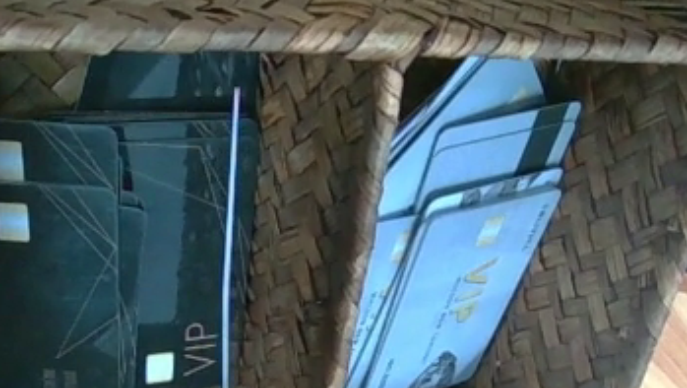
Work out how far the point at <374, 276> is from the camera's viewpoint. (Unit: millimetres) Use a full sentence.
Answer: From where the picture was taken, the point at <374, 276> is about 250 mm away.
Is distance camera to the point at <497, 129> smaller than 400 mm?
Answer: Yep.
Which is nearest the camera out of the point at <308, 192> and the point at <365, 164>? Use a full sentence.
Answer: Between the point at <308, 192> and the point at <365, 164>, the lens is nearest to the point at <365, 164>.
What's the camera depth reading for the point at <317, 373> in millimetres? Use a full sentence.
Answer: The camera is separated from the point at <317, 373> by 203 mm.
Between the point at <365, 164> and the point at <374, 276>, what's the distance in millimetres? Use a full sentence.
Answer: The segment joining the point at <365, 164> and the point at <374, 276> has a length of 83 mm.
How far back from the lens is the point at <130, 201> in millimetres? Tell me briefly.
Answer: The point at <130, 201> sits 220 mm from the camera.
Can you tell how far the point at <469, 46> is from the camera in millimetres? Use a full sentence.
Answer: The estimated depth of the point at <469, 46> from the camera is 167 mm.
